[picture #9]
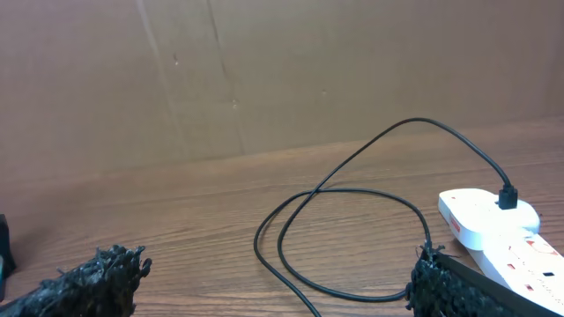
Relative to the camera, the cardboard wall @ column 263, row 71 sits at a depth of 587 mm.
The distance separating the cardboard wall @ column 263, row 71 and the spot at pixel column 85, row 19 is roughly 381 mm.
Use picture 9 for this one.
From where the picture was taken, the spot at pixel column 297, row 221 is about 411 mm away.
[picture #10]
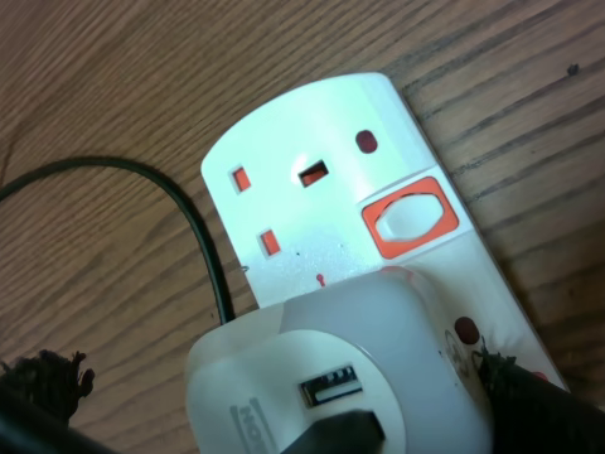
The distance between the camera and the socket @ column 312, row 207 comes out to 118 mm.
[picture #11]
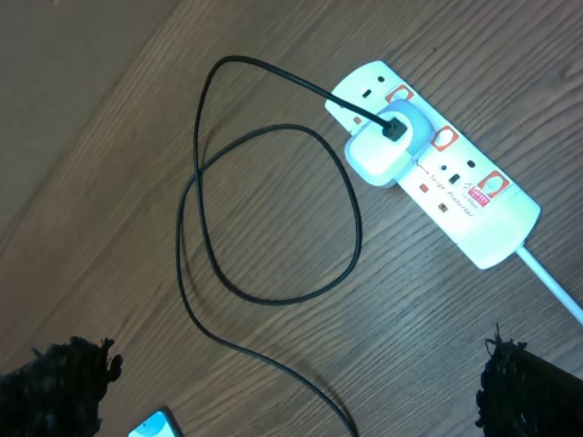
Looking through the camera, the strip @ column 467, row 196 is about 312 mm away.
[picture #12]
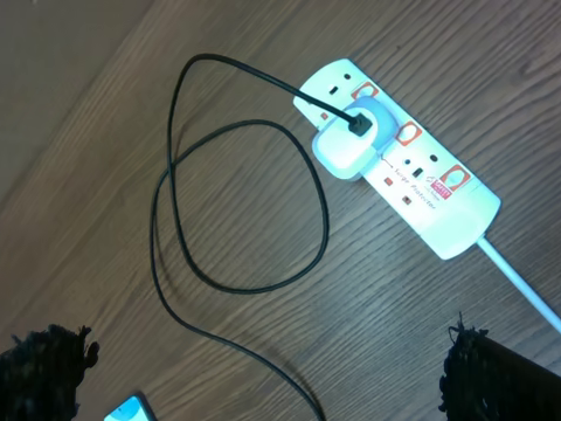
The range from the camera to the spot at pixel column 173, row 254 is 452 mm.
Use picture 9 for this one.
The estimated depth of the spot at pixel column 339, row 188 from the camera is 465 mm.
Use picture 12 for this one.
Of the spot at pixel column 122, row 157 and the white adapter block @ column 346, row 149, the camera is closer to the white adapter block @ column 346, row 149.
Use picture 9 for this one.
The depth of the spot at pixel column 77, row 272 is 70 mm.
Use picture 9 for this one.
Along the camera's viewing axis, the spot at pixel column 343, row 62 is 562 mm out.
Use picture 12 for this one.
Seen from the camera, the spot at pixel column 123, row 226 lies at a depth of 485 mm.
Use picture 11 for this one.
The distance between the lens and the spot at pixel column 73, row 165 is 563 mm.
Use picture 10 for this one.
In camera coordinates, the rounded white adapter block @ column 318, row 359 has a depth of 82 mm.
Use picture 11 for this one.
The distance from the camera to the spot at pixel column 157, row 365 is 480 mm.
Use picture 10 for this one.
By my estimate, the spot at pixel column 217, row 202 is 132 mm from the camera.
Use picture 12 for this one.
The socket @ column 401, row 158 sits 329 mm from the camera.
